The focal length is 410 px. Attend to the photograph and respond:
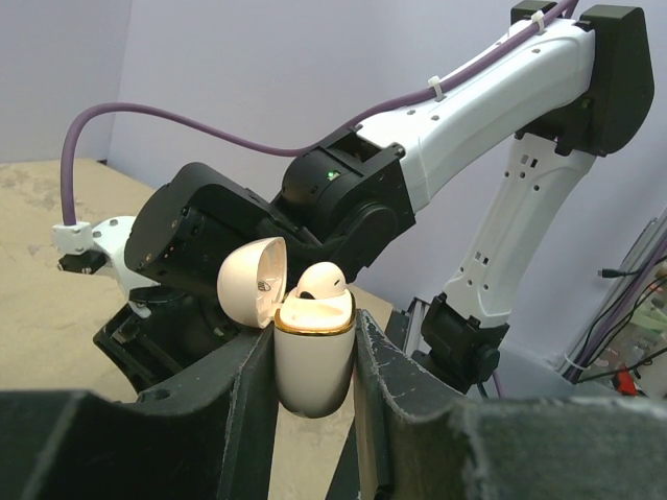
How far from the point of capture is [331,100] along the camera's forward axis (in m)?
0.734

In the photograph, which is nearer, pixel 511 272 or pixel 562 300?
pixel 511 272

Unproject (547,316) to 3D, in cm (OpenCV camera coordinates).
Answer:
(38.6, 12.0, 72.3)

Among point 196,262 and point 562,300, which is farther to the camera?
point 562,300

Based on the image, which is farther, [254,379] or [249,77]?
[249,77]

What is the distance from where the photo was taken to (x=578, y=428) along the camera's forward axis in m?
0.032

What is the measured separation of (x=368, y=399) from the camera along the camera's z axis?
0.072 meters

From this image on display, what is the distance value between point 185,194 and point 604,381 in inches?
32.28

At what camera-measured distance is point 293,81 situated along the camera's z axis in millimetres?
744

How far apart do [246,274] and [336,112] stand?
0.679 metres

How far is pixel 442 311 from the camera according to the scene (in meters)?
0.460

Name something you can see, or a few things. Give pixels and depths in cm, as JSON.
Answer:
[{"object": "white charging case", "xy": [310, 370], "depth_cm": 10.9}]

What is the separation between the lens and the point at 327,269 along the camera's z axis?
13.4 centimetres

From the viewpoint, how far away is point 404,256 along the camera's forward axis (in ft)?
2.547

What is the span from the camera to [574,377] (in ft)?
2.311

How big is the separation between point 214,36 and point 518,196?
65.4 cm

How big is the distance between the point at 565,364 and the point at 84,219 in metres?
0.841

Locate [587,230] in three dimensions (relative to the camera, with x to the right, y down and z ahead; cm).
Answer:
(42.3, -3.3, 66.6)
